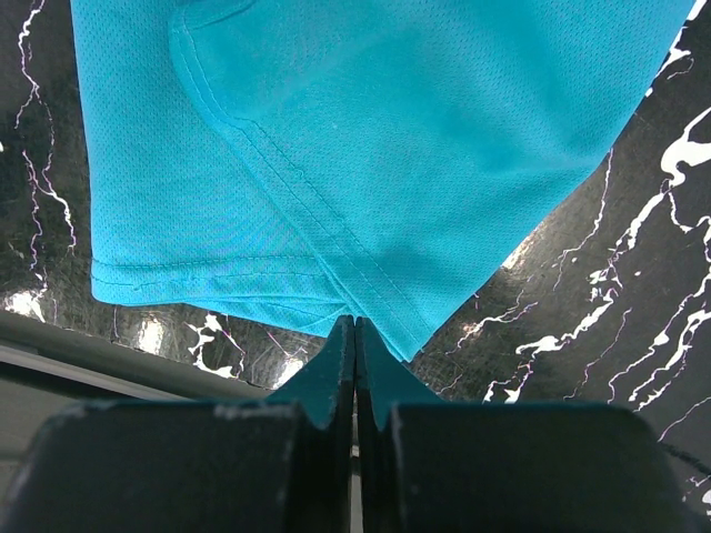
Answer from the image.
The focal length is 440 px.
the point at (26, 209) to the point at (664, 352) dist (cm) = 30.5
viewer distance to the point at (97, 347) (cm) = 21.5
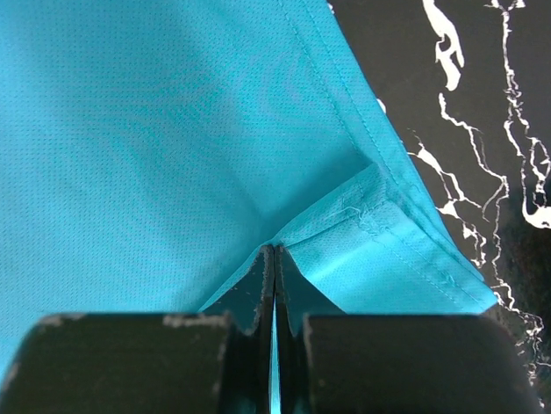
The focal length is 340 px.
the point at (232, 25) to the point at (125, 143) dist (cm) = 6.2
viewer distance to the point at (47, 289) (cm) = 14.6
